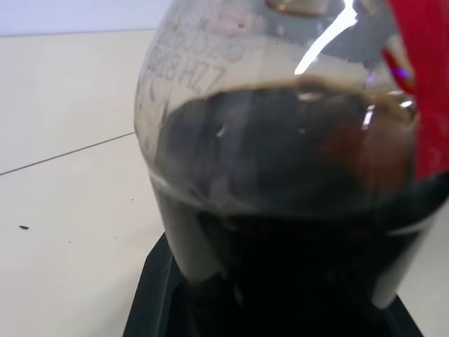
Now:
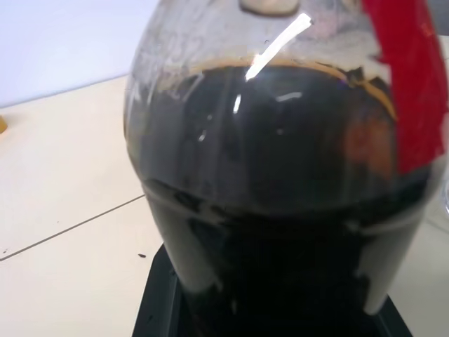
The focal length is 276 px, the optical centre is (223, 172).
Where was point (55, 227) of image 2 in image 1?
out of view
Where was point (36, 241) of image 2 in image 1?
out of view
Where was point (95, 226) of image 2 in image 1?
out of view
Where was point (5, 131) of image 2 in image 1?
out of view
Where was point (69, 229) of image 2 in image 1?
out of view
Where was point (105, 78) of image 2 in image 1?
out of view
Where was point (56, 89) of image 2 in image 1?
out of view
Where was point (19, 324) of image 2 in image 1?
out of view
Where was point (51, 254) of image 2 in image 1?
out of view
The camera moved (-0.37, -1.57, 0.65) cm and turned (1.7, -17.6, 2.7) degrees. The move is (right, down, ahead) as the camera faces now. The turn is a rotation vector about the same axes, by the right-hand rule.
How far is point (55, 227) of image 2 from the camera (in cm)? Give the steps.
Match in image 1: out of view, so can't triangulate
Depth ≈ 21.6 cm
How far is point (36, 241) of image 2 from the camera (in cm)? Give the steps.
Match in image 1: out of view, so can't triangulate
Depth ≈ 20.7 cm
